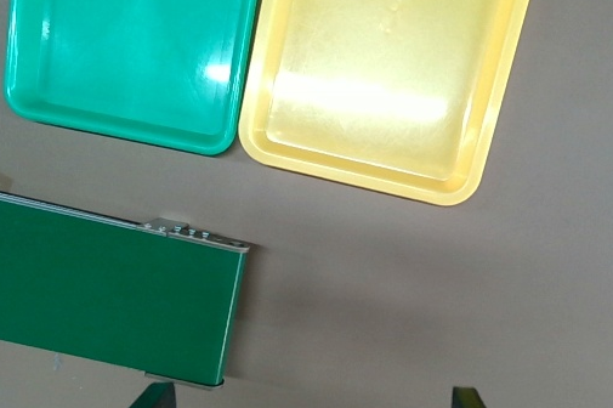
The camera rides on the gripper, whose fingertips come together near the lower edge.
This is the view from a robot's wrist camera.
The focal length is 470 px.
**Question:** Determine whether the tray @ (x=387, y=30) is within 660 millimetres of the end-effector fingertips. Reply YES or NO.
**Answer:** YES.

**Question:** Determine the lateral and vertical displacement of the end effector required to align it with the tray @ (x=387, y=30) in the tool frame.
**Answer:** 56 millimetres right, 230 millimetres up.

